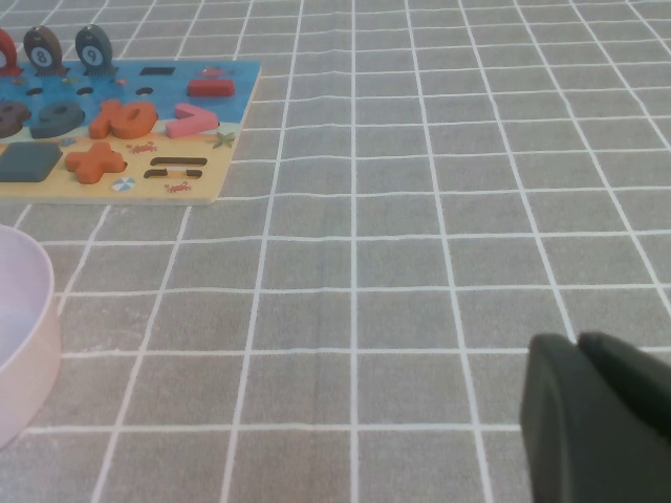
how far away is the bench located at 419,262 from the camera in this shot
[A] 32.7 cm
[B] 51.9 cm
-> A
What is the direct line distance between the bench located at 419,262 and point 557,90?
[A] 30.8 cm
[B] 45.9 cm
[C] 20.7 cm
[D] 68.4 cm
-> C
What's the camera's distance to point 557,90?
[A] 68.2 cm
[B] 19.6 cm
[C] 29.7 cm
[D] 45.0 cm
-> D
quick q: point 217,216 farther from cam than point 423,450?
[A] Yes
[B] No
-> A
